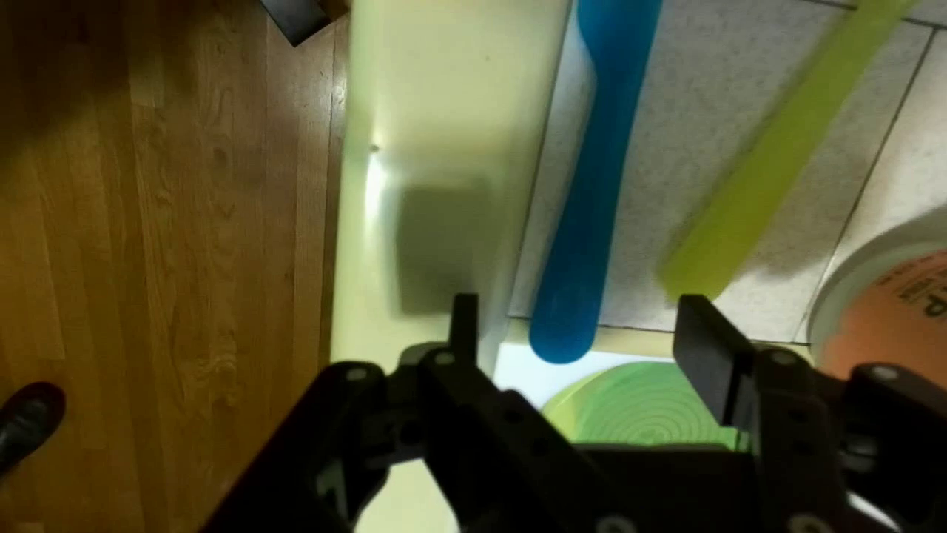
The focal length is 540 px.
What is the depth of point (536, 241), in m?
0.172
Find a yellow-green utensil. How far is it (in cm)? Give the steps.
Pixel: (777, 171)
Opposite edges: (765, 129), (808, 160)
Size in the image = √((808 - 765)² + (160 - 129)²) = 53 px
True size ≈ 1.7 cm
Depth = focal length · true size / size in the image = 540 · 1.7 / 53 = 17.3 cm
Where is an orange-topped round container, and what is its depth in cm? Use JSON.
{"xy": [898, 318], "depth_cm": 15.9}
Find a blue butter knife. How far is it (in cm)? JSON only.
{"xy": [603, 163], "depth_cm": 16.0}
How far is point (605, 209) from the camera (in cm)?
16.5
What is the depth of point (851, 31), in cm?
15.4
